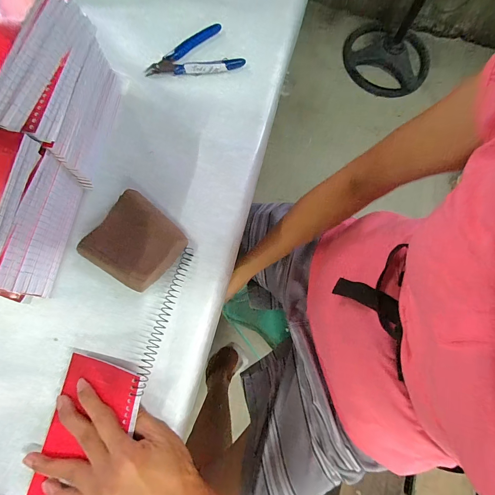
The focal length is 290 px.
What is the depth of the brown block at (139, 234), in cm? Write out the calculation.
Edge pixels: (162, 212), (107, 273)
Physical size: about 9.1 cm
Apparent size = sqrt((162 - 107)^2 + (273 - 212)^2) = 82 px
Depth = focal length * physical size / apparent size = 290 * 9.1 / 82 = 32.2 cm
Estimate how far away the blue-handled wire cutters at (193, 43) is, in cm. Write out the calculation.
Edge pixels: (145, 75), (245, 61)
Physical size: about 13.4 cm
Apparent size = sqrt((245 - 145)^2 + (75 - 61)^2) = 101 px
Depth = focal length * physical size / apparent size = 290 * 13.4 / 101 = 38.5 cm
